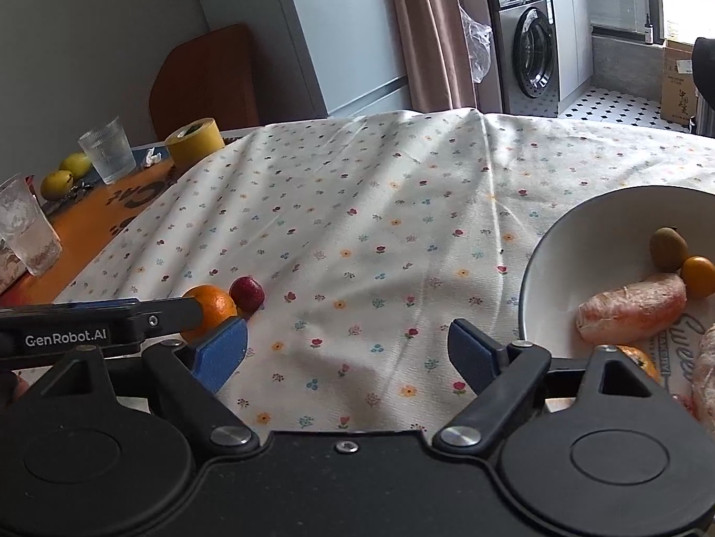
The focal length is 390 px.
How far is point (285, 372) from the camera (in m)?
0.218
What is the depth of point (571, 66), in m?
1.867
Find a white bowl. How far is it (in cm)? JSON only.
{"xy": [596, 250], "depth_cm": 19.8}
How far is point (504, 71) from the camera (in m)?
1.444
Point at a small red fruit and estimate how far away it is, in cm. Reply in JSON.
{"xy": [249, 295], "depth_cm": 25.8}
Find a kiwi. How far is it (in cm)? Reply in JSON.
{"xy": [669, 250], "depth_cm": 17.4}
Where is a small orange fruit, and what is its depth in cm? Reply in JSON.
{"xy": [217, 305], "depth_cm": 23.5}
